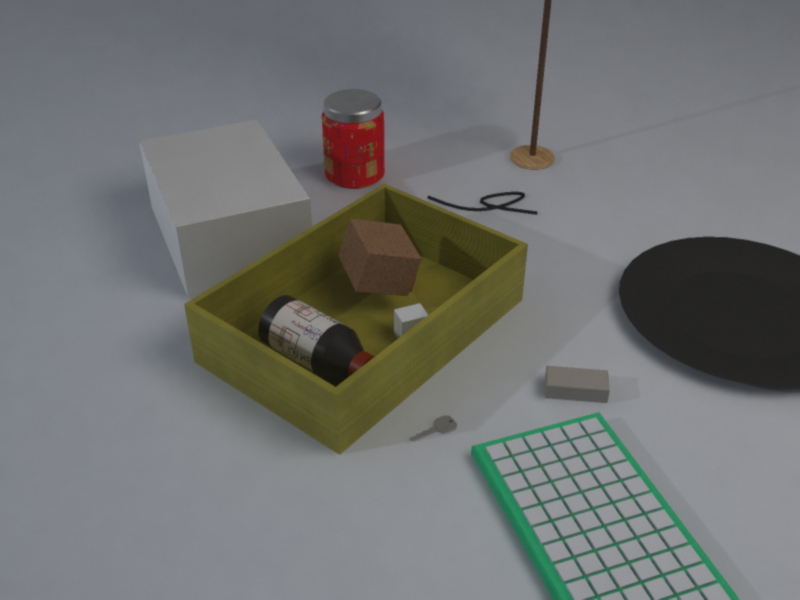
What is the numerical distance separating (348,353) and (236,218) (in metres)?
0.22

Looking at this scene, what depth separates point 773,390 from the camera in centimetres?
89.6

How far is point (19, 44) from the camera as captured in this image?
1.60m

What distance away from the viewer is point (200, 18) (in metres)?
1.70

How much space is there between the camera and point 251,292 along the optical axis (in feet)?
3.10

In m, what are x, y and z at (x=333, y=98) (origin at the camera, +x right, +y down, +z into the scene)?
(-0.085, -0.258, 1.169)

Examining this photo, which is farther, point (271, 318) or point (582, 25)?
point (582, 25)

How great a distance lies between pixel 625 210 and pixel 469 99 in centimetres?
37.3

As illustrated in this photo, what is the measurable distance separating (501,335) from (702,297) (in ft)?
0.77

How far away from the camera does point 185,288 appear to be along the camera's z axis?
3.331 feet

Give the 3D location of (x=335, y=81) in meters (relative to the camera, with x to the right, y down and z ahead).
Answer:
(-0.104, -0.353, 1.474)

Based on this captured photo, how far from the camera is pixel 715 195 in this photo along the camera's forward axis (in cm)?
119.1

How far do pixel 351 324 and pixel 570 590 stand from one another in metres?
0.39

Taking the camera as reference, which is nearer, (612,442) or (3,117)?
(612,442)

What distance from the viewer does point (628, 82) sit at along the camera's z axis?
1472 millimetres

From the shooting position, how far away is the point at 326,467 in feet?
2.67

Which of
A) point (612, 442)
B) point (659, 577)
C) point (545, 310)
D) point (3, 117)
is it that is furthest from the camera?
point (3, 117)
